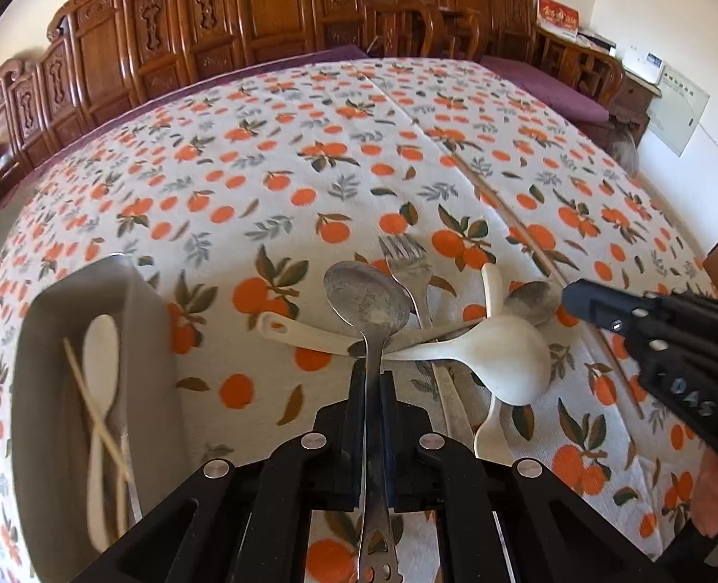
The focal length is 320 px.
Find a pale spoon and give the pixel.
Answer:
(99, 363)

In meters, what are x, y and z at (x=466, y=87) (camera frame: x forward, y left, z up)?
(0.420, -0.173, 0.341)

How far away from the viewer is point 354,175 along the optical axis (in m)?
0.27

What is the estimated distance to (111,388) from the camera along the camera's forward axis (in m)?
0.15

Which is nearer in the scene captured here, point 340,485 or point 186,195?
point 340,485

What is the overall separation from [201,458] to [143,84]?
1317mm

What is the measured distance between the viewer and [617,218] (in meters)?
0.25

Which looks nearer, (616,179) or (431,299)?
(431,299)

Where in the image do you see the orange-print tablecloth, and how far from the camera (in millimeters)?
(271, 168), 276 millimeters

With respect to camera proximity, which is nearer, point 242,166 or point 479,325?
point 479,325

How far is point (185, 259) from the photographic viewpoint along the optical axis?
0.711 feet

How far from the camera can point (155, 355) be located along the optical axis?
147mm

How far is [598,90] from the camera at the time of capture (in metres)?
0.78

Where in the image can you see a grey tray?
(41,363)

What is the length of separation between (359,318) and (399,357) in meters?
0.05

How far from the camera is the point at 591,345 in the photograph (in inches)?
6.68

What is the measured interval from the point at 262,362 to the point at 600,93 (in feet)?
4.76

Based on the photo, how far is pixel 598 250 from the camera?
219 mm

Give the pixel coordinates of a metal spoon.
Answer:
(369, 343)

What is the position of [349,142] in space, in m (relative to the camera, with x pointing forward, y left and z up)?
(0.299, 0.011, 0.154)

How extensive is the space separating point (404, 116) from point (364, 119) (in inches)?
1.98
